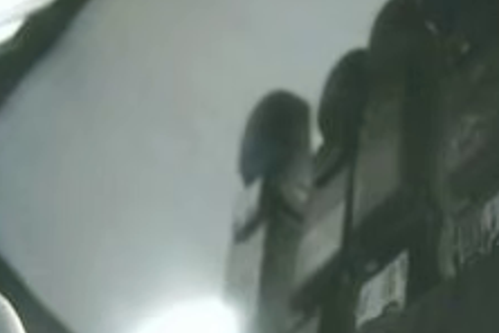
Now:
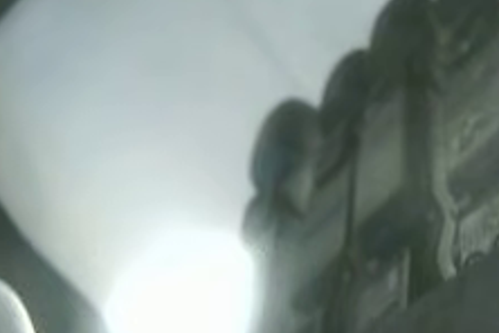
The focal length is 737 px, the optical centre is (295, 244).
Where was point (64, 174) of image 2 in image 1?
[70, 237]
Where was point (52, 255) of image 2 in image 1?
[63, 315]
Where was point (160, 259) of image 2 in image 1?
[164, 312]
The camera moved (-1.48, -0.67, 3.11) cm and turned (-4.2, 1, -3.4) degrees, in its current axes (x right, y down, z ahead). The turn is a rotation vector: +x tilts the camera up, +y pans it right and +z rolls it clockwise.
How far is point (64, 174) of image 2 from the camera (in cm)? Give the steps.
Same point in image 1: (70, 237)
Lens distortion: small
Without the rotation = (70, 237) rotated by (4.2, -1, 3.4) degrees = (57, 169)
Shift in x = 57 - 64 = -7 px, too small to triangulate
Depth ≈ 54.0 cm
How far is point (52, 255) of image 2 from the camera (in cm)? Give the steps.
Same point in image 1: (63, 315)
Lens distortion: small
Without the rotation = (63, 315) rotated by (4.2, -1, 3.4) degrees = (47, 247)
Shift in y = 247 - 255 = -8 px, too small to triangulate
Depth ≈ 60.6 cm
